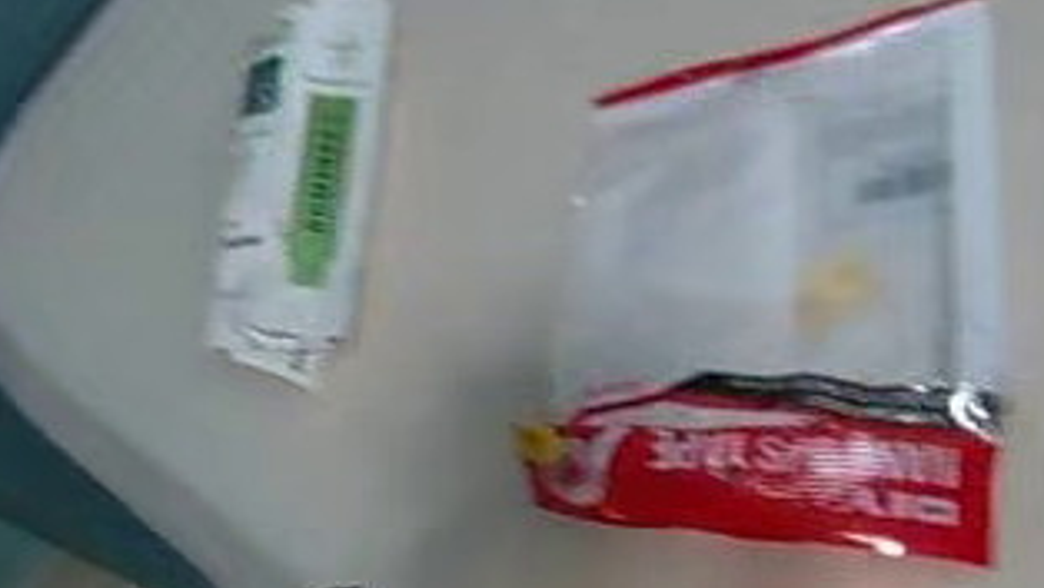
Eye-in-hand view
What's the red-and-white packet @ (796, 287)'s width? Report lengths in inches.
It's about 5.1 inches across.

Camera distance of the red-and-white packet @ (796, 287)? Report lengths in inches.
15.3 inches.

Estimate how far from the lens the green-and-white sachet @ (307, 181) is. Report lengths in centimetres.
I'd say 44.5 centimetres.

